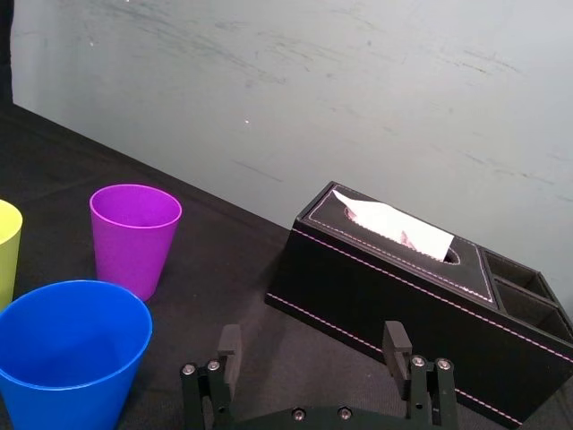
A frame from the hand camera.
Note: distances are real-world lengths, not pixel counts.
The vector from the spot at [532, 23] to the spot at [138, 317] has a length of sixty-four centimetres.
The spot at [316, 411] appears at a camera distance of twelve centimetres.
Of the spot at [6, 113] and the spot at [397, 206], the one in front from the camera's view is the spot at [6, 113].
